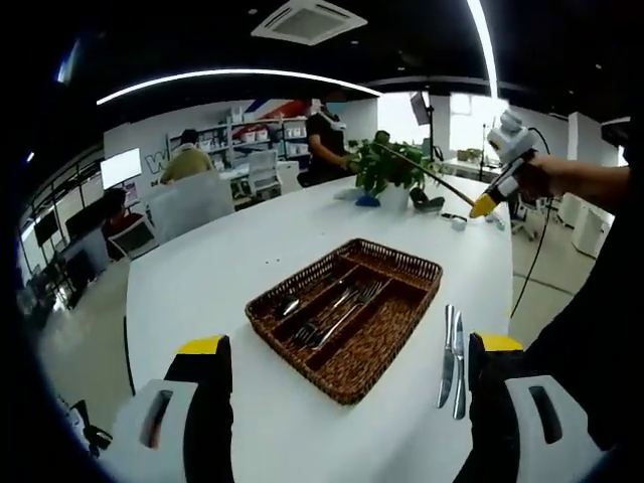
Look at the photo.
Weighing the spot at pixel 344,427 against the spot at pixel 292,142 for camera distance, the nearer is the spot at pixel 344,427.
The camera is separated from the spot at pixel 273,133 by 385.5 cm.
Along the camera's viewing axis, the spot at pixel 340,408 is 21.8 cm out.
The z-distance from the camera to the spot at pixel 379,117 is 452.9 cm.
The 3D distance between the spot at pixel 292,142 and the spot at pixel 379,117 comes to 227.6 cm.
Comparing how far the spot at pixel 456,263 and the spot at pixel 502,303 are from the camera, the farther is the spot at pixel 456,263.
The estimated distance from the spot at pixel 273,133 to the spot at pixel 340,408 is 472.0 cm.
